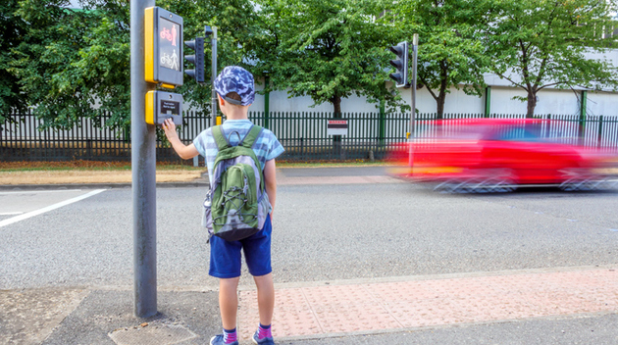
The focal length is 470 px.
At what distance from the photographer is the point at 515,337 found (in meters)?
3.22

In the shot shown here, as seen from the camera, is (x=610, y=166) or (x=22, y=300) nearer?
(x=22, y=300)

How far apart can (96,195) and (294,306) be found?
7.80 meters

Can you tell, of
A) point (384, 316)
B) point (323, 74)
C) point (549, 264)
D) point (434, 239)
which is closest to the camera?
point (384, 316)

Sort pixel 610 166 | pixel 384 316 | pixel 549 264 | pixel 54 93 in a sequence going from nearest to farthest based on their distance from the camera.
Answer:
pixel 384 316, pixel 549 264, pixel 610 166, pixel 54 93

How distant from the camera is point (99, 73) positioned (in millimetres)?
15188

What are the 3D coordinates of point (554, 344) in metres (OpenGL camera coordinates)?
(1.64, -1.15, -3.13)

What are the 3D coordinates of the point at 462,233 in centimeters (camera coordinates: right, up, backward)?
(215, -86, -659)

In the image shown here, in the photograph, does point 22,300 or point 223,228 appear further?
point 22,300

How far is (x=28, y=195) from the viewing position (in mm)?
10156

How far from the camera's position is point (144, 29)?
10.9 feet

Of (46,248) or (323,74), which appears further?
(323,74)

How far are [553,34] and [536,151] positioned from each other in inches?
549

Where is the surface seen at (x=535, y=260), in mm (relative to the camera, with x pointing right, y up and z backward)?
(2566, -996, -5328)

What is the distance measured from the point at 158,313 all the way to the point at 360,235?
11.3 feet

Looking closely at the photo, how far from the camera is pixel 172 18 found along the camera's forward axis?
3.43m

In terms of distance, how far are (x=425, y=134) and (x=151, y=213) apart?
8.25m

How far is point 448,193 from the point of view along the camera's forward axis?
33.5 ft

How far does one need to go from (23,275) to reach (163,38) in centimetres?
308

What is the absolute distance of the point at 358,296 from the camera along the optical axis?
4.00 meters

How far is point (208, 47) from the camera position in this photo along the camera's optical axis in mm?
15227

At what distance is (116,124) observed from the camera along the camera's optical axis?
16.4 metres

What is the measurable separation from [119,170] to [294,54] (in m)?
8.55
